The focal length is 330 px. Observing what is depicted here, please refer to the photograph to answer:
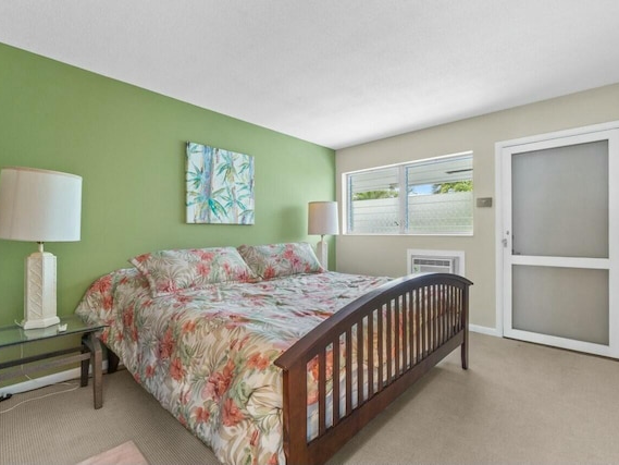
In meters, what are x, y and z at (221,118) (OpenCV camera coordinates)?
(-0.88, -1.14, 3.30)

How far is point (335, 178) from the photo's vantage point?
183 inches

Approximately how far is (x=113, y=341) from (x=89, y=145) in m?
1.45

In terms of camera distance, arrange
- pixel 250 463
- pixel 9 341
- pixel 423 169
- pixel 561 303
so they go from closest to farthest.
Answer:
pixel 250 463
pixel 9 341
pixel 561 303
pixel 423 169

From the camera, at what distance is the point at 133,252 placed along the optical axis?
2731 millimetres

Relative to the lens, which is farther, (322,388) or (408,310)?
(408,310)

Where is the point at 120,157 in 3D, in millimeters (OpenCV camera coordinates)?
(-1502, -597, 2648)

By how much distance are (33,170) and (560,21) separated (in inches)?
122

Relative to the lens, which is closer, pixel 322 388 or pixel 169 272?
pixel 322 388

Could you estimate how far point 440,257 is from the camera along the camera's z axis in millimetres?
3582

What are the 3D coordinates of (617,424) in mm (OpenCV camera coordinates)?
(1696, 1054, 1771)

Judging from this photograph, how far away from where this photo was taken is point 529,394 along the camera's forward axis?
2091 millimetres

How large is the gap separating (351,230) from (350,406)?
10.6 feet

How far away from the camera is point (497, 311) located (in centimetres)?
320

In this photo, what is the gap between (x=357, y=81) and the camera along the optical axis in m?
2.57

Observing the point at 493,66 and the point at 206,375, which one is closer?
the point at 206,375

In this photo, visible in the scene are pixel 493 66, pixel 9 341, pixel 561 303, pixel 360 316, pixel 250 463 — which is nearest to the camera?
pixel 250 463

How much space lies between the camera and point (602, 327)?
270 centimetres

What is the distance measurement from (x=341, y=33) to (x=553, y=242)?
2578 mm

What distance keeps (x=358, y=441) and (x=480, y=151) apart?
2.90 m

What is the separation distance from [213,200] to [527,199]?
2988 mm

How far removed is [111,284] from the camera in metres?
2.48

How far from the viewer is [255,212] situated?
362 cm
